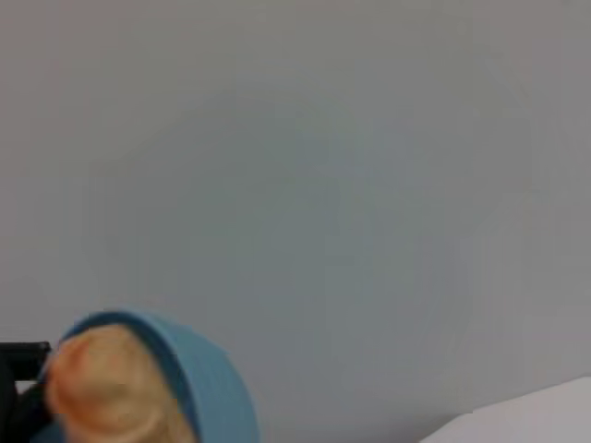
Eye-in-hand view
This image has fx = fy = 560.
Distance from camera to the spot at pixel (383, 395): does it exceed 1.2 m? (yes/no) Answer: No
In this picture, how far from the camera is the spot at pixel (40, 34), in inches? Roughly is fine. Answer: 18 in
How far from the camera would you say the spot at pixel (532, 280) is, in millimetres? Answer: 428 mm
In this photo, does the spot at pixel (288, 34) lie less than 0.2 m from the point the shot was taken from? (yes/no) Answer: No
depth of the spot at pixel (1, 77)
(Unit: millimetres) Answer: 482 mm
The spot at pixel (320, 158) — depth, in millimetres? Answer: 432 mm
